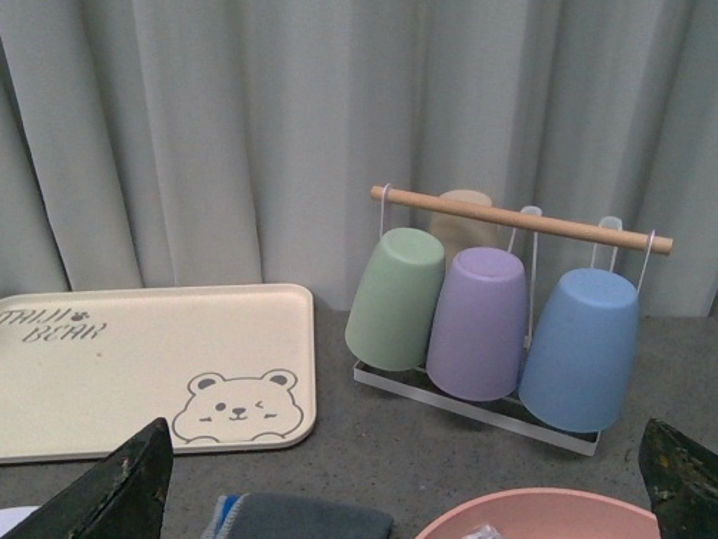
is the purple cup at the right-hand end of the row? No, the blue cup is at the right-hand end.
Give me the range from the camera to the spot at (559, 296). Report lengths in millimeters. 409
Could you estimate how far the spot at (164, 52) is from the camera (millimeters)? 536
distance camera the cup rack @ (522, 220)
Report lengths in millimeters. 491
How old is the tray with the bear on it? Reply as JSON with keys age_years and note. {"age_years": null, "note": "can't tell the tray's age from a photo"}
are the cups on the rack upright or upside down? upside down
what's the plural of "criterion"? criteria
